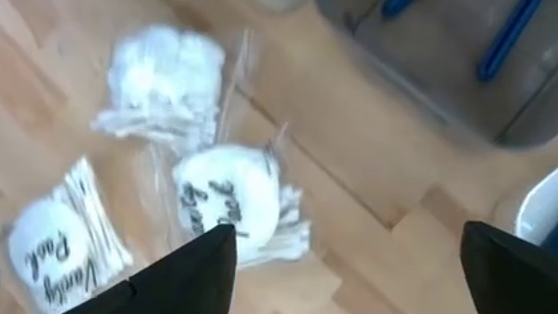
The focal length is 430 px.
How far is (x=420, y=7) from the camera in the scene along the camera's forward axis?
0.919 ft

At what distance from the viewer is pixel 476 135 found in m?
0.262

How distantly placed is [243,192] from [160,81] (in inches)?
3.83

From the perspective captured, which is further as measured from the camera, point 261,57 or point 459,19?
point 261,57

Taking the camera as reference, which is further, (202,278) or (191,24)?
(191,24)

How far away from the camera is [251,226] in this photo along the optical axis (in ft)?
0.875

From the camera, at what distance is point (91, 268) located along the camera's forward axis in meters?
0.293

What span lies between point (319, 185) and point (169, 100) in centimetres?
11.5

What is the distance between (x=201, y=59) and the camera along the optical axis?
0.298 m

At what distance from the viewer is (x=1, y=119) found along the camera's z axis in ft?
1.149

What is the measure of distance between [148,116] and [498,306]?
10.22 inches

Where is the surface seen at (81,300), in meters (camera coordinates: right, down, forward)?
(-0.130, 0.095, 0.294)

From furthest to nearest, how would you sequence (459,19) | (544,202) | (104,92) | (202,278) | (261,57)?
(104,92) > (261,57) > (459,19) > (544,202) > (202,278)

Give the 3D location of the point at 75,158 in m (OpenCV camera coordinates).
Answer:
(-0.148, 0.002, 0.331)

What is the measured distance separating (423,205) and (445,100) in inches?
2.70

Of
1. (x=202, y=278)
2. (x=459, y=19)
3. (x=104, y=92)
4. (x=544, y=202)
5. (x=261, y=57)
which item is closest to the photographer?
(x=202, y=278)

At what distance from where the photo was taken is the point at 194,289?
79 mm

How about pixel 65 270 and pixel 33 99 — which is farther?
pixel 33 99

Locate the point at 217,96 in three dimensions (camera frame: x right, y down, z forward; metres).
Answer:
(-0.041, -0.041, 0.301)

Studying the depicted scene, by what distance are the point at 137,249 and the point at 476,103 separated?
24.6cm

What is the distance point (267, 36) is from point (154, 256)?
0.170 meters

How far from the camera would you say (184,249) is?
0.091m

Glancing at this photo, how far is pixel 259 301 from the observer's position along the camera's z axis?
0.936 ft
